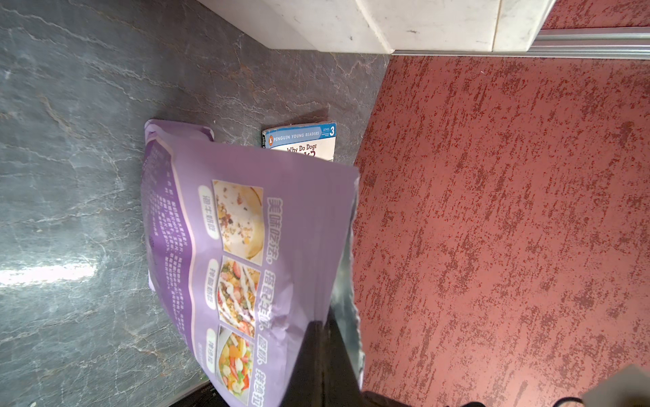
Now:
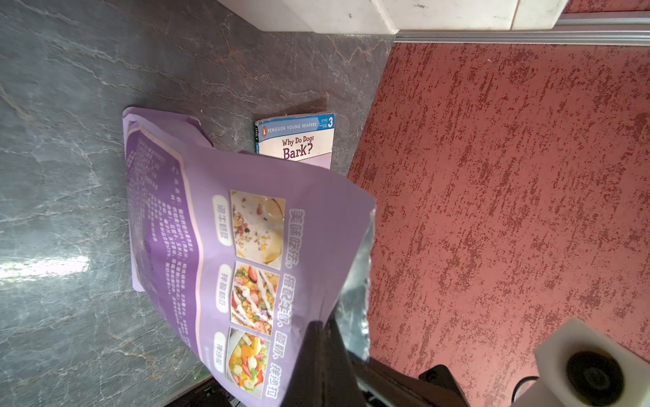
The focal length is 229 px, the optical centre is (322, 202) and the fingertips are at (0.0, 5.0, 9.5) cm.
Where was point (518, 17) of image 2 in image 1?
[497, 42]
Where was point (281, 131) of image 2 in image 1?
[285, 140]
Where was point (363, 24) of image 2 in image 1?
[362, 44]
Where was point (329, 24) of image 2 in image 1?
[331, 44]
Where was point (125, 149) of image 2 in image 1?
[144, 155]
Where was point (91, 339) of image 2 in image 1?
[110, 334]
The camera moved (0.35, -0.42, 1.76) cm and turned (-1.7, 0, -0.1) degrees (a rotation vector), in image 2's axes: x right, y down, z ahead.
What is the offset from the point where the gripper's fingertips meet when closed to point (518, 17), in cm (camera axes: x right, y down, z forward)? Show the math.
Match in image 1: (497, 42)
Lens distortion: small
Corrected for the turn = (497, 42) rotated by (1.7, 0, 0.1) degrees = (501, 32)
Parallax in x = 501 − 518 = -17 px
Pixels from centre = 501 − 322 = 179 px
Depth = (focal length × move right − pixels from centre × move ahead) ÷ parallax = (229 × 0.35 − 179 × 1.76) ÷ (-17) = (80.15 − 315.04) ÷ (-17) = -234.89 ÷ (-17) = 13.8 cm
Right of the camera ≈ 11.9 cm
Down from the camera ≈ -10.5 cm
Offset = (right, down, depth) − fingertips = (11.9, -10.5, 13.8) − (0.0, 5.0, 9.5) = (11.9, -15.5, 4.3) cm
Between the fingers? no
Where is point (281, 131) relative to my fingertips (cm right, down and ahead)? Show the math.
Match in image 1: (285, 140)
Lens distortion: small
Corrected for the turn = (285, 140) rotated by (1.7, 0, 0.1) degrees = (285, 133)
Parallax in x = 285 − 281 = 4 px, too small to triangulate
Estimated depth ≈ 31.6 cm
Right of the camera ≈ -5.7 cm
Down from the camera ≈ -9.2 cm
Offset = (right, down, depth) − fingertips = (-5.7, -9.2, 31.6) − (0.0, 5.0, 9.5) = (-5.7, -14.2, 22.1) cm
Between the fingers? no
